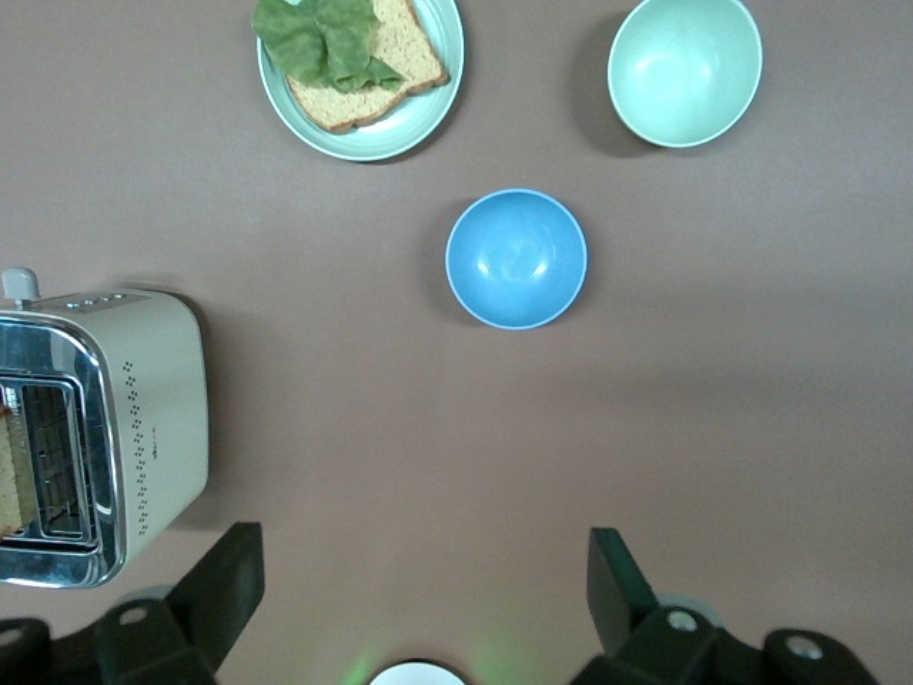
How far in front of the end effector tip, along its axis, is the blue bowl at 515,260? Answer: 417 millimeters.
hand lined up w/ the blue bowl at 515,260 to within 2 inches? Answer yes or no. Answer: No.
